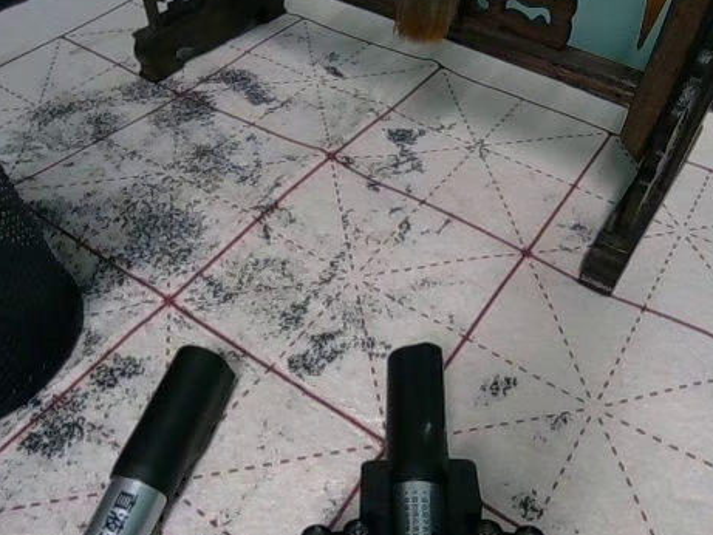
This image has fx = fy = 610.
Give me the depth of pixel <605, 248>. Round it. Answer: Estimated at 0.22 m.
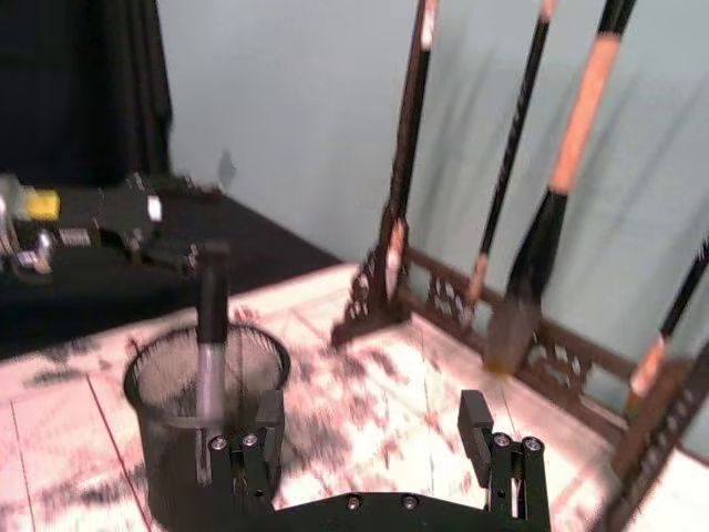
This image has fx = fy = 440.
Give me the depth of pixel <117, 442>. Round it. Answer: Estimated at 0.30 m.
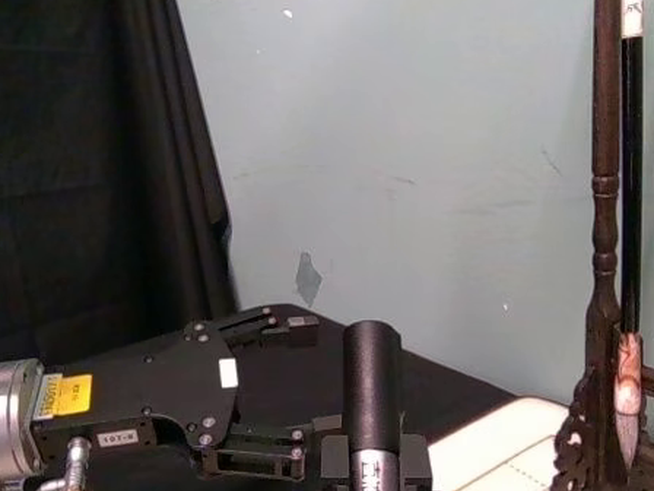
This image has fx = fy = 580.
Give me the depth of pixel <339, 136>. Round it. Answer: Estimated at 0.63 m.
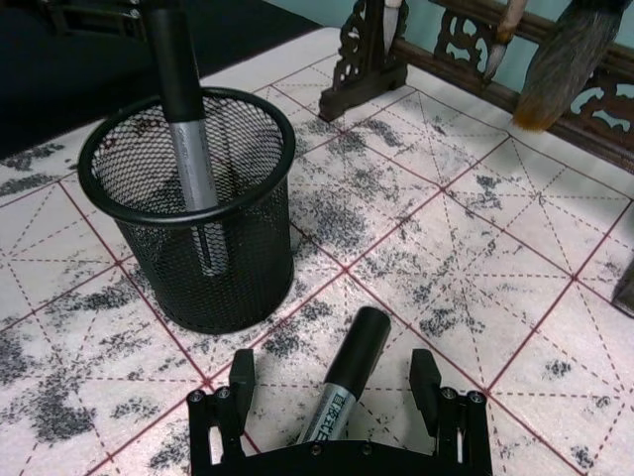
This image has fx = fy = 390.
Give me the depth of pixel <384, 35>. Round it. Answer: Estimated at 0.29 m.
